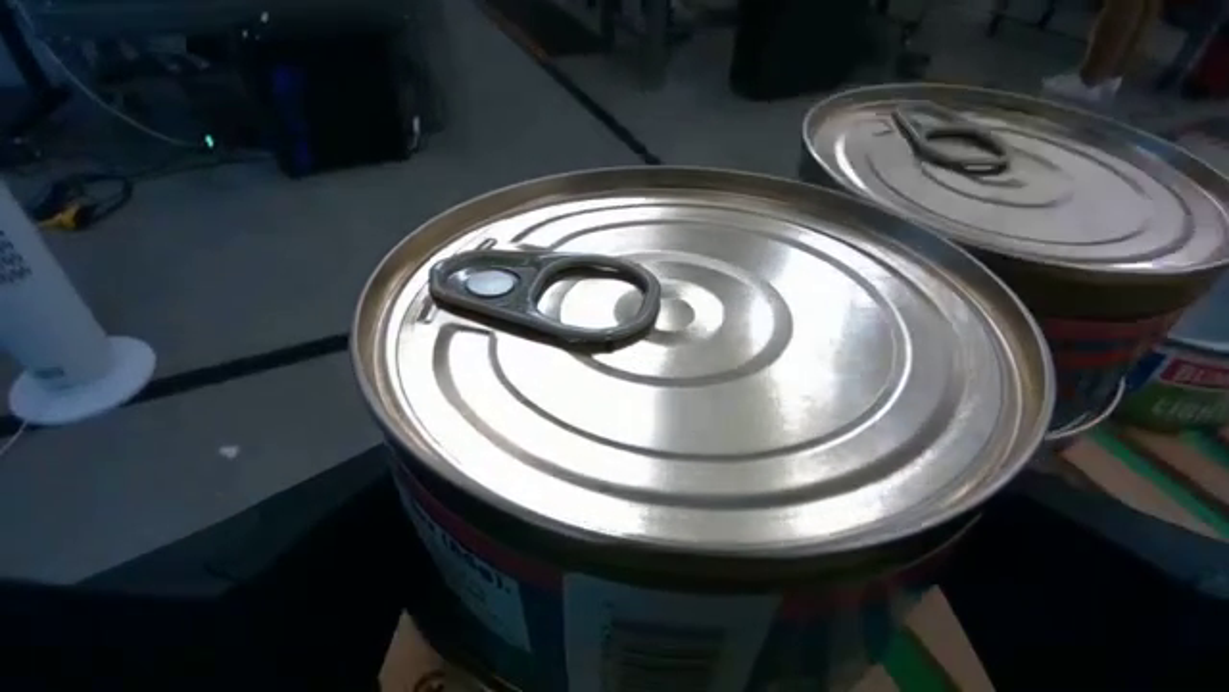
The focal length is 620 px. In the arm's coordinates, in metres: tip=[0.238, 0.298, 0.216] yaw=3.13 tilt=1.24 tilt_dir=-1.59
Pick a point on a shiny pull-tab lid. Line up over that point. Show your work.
Shiny pull-tab lid: at (701, 366)
Where the gripper would land: (676, 460)
Error right in the image ≈ 0.000 m
Error up in the image ≈ -0.009 m, ignoring height (the point only appears above the landing spot because of the viewpoint)
Image right, in the arm's axes = (cos(yaw), sin(yaw)) = (cos(3.13), sin(3.13)) = (-1.000, 0.012)
Image up, in the arm's axes = (-sin(yaw), cos(yaw)) = (-0.012, -1.000)
Move = error right × image right + error up × image up = 0.000 × (-1.000, 0.012) + (-0.009) × (-0.012, -1.000) = (0.000, 0.009) m
Target = tip + move = (0.238, 0.298) + (0.000, 0.009) = (0.238, 0.307) m
Distance to move = √(0.000² + 0.009²) = 0.009 m
Lined up before the move (within 0.02 m)? 0.009 < 0.02, so yes
